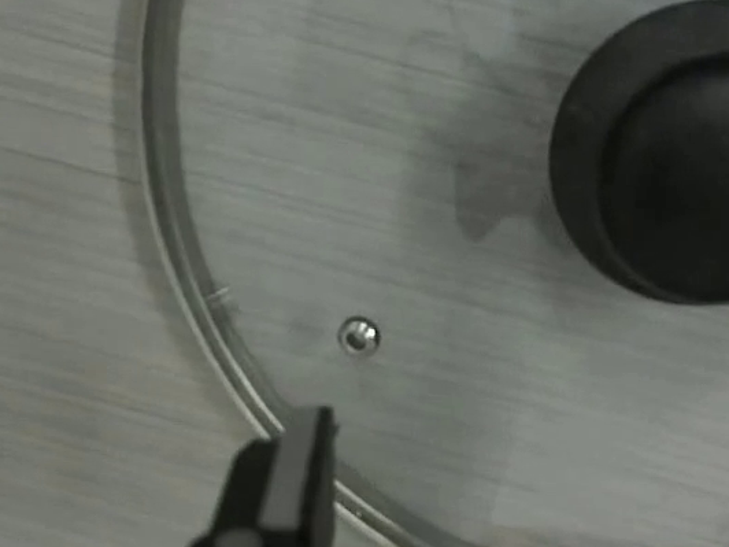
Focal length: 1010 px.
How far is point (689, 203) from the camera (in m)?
0.181
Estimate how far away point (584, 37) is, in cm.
22.6
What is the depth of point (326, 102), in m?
0.238
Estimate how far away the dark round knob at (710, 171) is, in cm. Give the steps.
Physical span ≈ 5.6 cm
Edges: (696, 2), (721, 301)
Apparent span = sqrt((721 - 696)^2 + (301 - 2)^2) = 300 px
Distance from the camera = focal length * physical span / apparent span = 1010 * 5.6 / 300 = 18.9 cm
